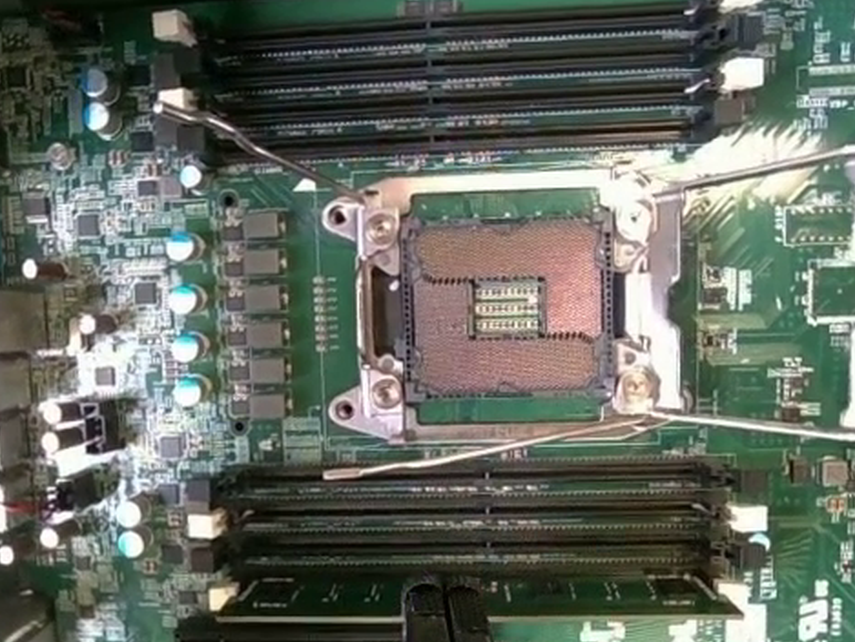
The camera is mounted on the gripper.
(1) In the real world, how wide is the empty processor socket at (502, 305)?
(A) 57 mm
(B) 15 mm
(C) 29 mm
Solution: A
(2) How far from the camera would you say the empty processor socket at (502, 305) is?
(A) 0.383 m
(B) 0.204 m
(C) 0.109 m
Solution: B
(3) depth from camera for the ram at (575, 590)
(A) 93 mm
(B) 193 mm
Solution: B
